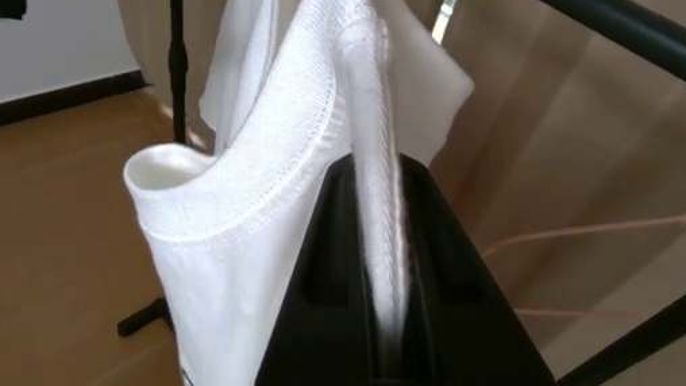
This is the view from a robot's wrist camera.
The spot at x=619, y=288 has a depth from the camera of 23.7 in.
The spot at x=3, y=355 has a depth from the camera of 41.6 in.
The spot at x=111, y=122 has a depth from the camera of 64.4 in.
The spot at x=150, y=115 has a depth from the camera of 67.2 in.
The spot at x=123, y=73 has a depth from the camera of 71.4 in.
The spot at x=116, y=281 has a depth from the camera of 48.7 in.
